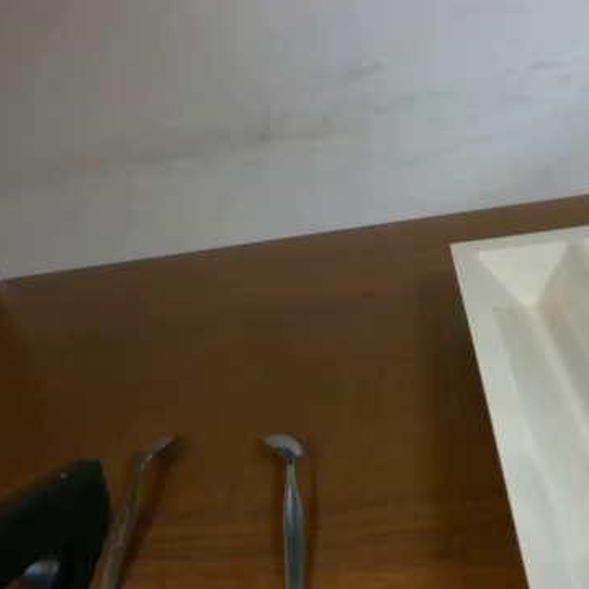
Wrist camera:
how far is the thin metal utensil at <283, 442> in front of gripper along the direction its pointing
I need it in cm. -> ~19.0cm.
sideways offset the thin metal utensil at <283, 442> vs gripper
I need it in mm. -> Left: 50mm.
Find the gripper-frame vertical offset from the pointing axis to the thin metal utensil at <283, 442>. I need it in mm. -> Down: 158mm.
